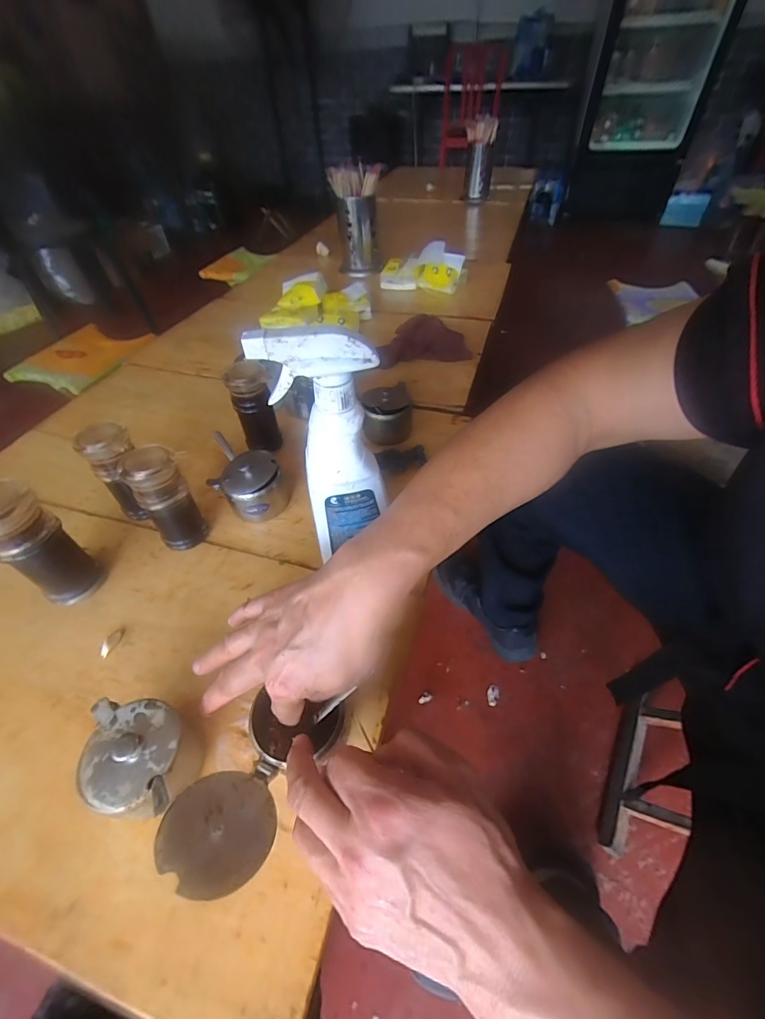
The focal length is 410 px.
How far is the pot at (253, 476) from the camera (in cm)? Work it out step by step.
Opposite edges: (216, 431), (282, 511)
True span ≈ 13.0 cm
Span in the image = √((282 - 216)² + (511 - 431)²) = 104 px
Distance = focal length × true span / span in the image = 410 × 13.0 / 104 = 51.2 cm
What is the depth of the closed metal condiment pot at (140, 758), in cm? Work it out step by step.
Opposite edges: (79, 758), (203, 758)
True span ≈ 9.6 cm
Span in the image = 203 - 79 = 124 px
Distance = focal length × true span / span in the image = 410 × 9.6 / 124 = 31.7 cm
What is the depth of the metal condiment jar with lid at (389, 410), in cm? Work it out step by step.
Opposite edges: (386, 386), (386, 446)
True span ≈ 9.0 cm
Span in the image = 446 - 386 = 60 px
Distance = focal length × true span / span in the image = 410 × 9.0 / 60 = 61.5 cm
